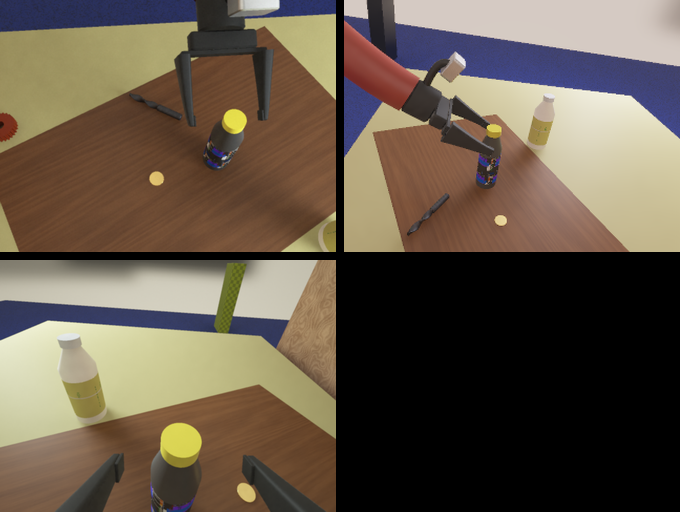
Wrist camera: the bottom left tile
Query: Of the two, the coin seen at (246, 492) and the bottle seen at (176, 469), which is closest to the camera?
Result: The closer one is the bottle.
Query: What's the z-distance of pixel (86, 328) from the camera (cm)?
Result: Approximately 74.5cm.
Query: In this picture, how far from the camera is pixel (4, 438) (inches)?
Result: It's 10.9in away.
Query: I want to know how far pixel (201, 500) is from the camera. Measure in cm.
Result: Estimated at 21.8cm.
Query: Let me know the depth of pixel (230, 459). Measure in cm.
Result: The camera is 26.8cm from pixel (230, 459).
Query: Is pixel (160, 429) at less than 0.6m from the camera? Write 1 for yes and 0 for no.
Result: 1
